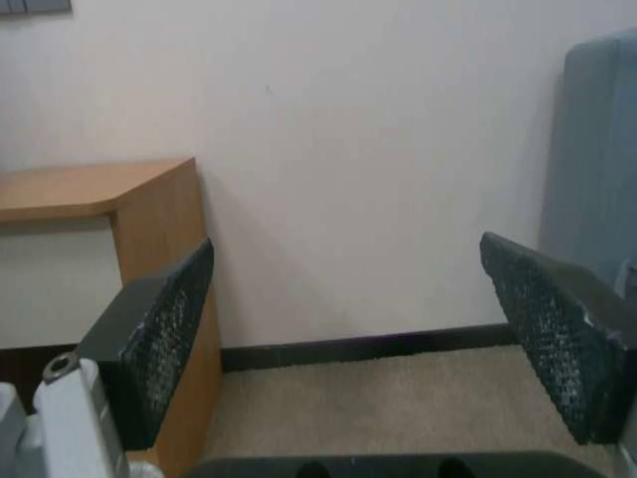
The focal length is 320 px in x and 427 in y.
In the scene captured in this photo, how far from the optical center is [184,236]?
0.662m

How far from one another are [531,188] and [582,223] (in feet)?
0.468

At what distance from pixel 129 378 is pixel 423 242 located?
0.813m

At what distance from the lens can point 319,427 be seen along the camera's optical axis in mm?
729

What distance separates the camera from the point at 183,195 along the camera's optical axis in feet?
2.197

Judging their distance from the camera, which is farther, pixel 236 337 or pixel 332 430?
pixel 236 337

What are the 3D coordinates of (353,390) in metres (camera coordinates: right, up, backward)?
(0.084, -0.289, -0.811)

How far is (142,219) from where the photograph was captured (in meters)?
0.510

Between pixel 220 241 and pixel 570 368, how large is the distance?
0.786 metres

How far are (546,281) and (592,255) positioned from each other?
2.588 feet

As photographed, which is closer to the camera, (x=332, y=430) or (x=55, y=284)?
(x=55, y=284)

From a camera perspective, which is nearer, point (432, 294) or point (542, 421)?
point (542, 421)

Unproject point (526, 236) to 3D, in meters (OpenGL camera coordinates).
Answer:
(0.535, 0.002, -0.828)

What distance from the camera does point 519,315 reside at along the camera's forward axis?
0.339ft

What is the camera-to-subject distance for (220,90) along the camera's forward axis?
2.348 ft

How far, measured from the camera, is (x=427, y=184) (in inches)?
31.04

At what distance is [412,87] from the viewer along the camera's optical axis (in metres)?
0.731

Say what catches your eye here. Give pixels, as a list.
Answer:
- table (87, 190)
